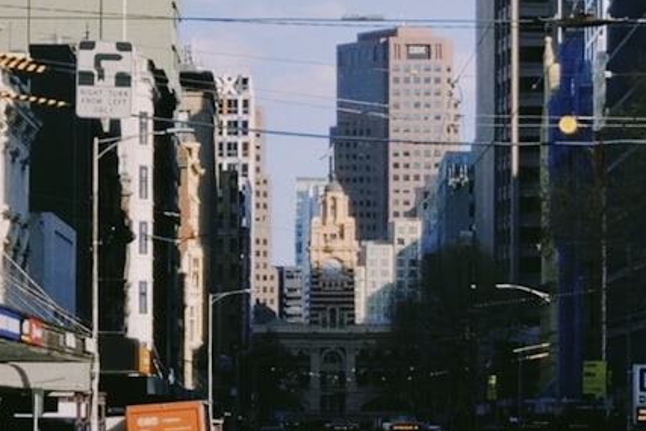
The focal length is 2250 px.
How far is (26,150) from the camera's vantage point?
248 ft

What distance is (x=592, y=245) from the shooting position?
71.3m

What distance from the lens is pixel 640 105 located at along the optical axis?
69.9 meters

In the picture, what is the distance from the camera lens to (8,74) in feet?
246

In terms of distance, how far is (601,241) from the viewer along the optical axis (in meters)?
70.4

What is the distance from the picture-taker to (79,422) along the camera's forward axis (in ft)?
221

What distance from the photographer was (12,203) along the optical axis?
240ft

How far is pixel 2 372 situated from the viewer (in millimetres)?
58450
